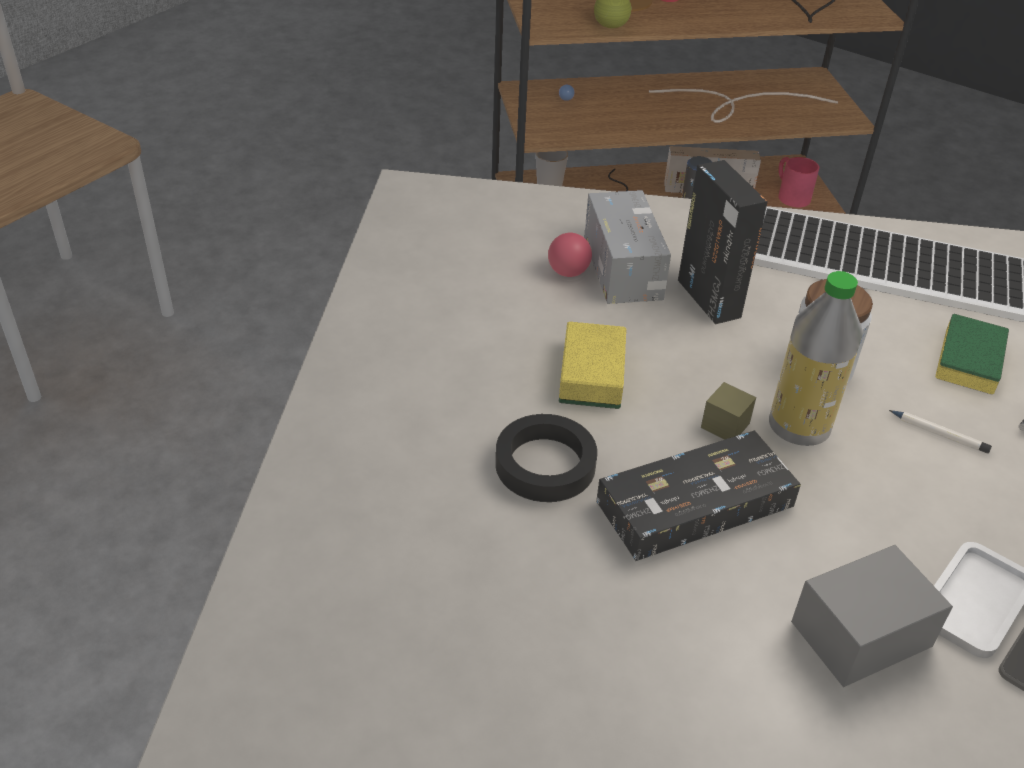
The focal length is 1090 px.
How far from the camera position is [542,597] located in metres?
1.03

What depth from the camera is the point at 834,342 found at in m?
1.10

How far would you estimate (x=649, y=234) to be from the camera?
1.37m

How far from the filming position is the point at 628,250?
4.396ft

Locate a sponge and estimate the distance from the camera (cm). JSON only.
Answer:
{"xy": [593, 365], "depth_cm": 123.3}

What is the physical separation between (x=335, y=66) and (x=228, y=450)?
1.79 m

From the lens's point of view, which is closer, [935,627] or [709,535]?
[935,627]

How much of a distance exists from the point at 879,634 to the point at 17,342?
193.6 cm

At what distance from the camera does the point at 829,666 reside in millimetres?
983

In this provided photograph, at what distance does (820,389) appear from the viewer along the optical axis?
1.14 m

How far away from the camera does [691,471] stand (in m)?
1.11

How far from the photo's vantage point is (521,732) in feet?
3.05

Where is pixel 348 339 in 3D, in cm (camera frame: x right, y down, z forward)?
(-19.6, -5.3, 130.6)

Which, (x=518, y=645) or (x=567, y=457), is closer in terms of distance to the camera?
(x=518, y=645)

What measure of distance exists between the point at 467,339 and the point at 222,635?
47.8cm

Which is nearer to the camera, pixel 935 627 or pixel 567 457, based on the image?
pixel 935 627

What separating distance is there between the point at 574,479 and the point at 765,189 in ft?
4.65

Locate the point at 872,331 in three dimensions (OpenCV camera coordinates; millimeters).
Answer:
(447, -65, 1353)
